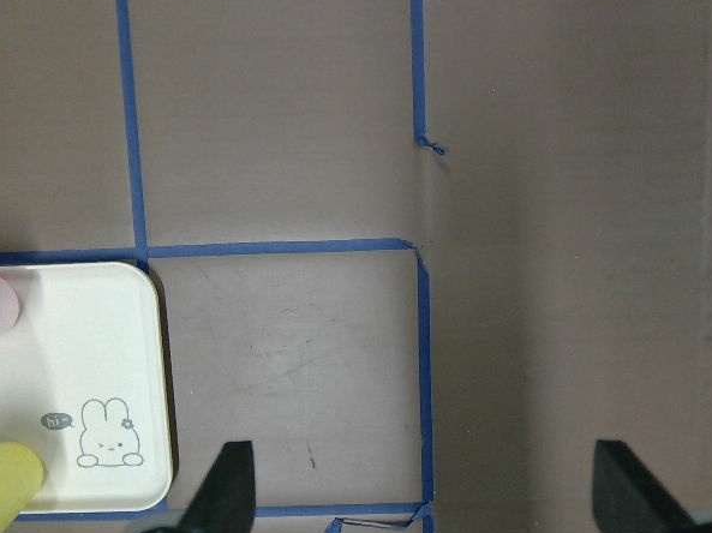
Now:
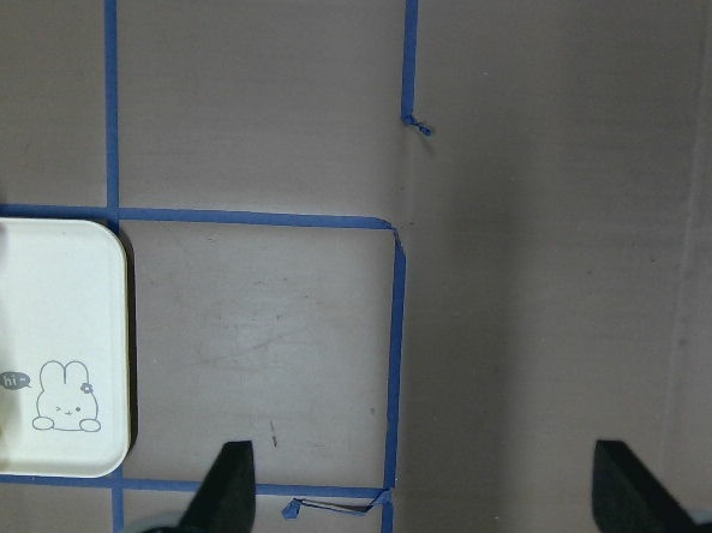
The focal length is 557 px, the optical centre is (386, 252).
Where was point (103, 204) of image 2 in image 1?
[132, 245]
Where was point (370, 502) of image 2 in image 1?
[410, 516]
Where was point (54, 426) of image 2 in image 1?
[98, 463]
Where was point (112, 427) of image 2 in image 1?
[154, 460]
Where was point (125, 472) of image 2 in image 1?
[170, 502]
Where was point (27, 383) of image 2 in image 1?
[69, 423]
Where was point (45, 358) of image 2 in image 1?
[85, 397]
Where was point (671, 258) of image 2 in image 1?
[690, 257]
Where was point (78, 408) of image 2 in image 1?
[120, 444]
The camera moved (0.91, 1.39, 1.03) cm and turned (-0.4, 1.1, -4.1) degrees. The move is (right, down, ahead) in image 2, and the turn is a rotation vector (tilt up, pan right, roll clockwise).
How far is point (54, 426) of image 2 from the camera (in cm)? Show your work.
Same point in image 1: (98, 463)
Lens distortion: small
Corrected for the turn = (98, 463) rotated by (0.4, -1.1, 4.1) degrees = (71, 439)
Parallax in x = 71 − 54 = 17 px
Pixels from centre = 71 − 386 = -315 px
Depth = (focal length × move right − pixels from centre × move ahead) ÷ parallax = (557 × 0.91 − (-315) × 1.03) ÷ 17 = (506.87 − (-324.45)) ÷ 17 = 831.32 ÷ 17 = 48.9 cm
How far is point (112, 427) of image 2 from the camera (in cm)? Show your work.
Same point in image 1: (154, 460)
Lens distortion: small
Corrected for the turn = (154, 460) rotated by (0.4, -1.1, 4.1) degrees = (128, 440)
Parallax in x = 128 − 112 = 16 px
Pixels from centre = 128 − 386 = -258 px
Depth = (focal length × move right − pixels from centre × move ahead) ÷ parallax = (557 × 0.91 − (-258) × 1.03) ÷ 16 = (506.87 − (-265.74)) ÷ 16 = 772.61 ÷ 16 = 48.3 cm
